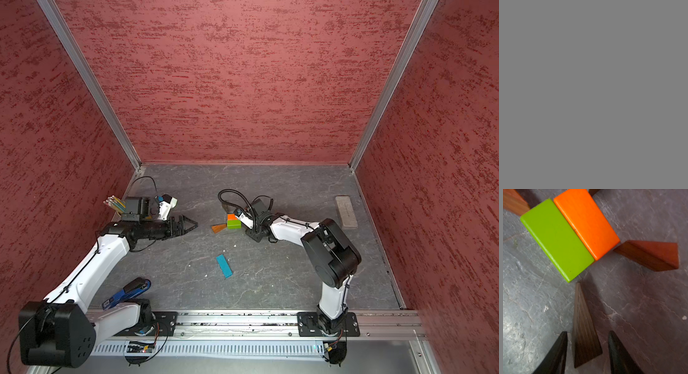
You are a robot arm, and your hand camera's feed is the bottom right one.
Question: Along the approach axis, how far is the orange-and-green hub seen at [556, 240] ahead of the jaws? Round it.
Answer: Approx. 1 in

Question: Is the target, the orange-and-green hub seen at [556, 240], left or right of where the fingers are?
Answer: Left

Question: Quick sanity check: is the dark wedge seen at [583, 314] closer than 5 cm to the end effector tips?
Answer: Yes

